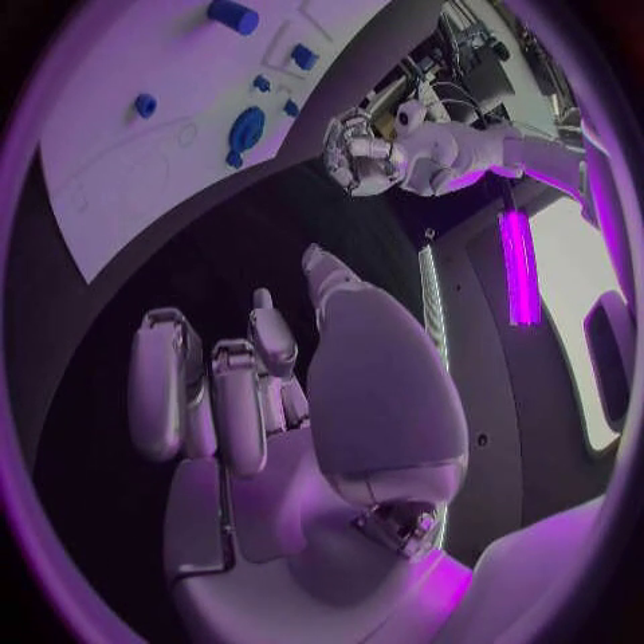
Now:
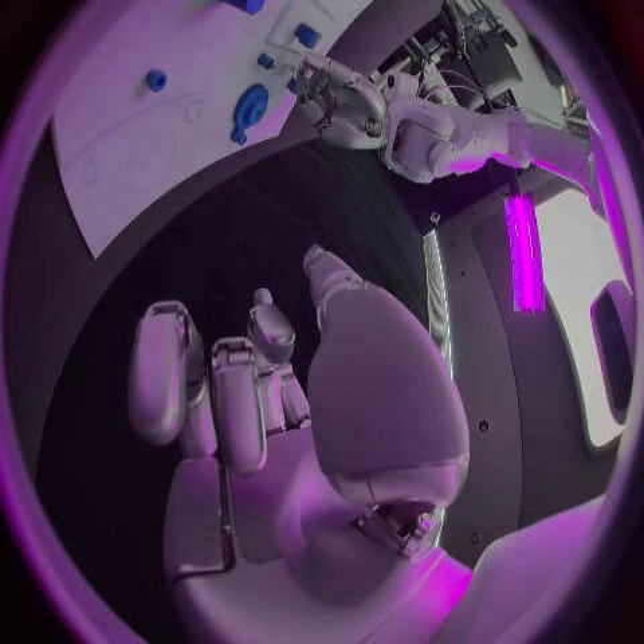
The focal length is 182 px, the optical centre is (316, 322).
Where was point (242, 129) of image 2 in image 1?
[238, 152]
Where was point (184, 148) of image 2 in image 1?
[178, 173]
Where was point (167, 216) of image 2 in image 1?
[161, 240]
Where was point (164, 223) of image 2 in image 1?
[159, 247]
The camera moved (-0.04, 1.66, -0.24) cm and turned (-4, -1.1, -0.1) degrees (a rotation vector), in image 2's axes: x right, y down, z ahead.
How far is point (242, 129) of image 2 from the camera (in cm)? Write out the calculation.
Match in image 1: (238, 152)
Lens distortion: too large to triangulate
Estimated depth ~ 20.0 cm
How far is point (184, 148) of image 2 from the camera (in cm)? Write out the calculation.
Match in image 1: (178, 173)
Lens distortion: too large to triangulate
Estimated depth ~ 14.6 cm
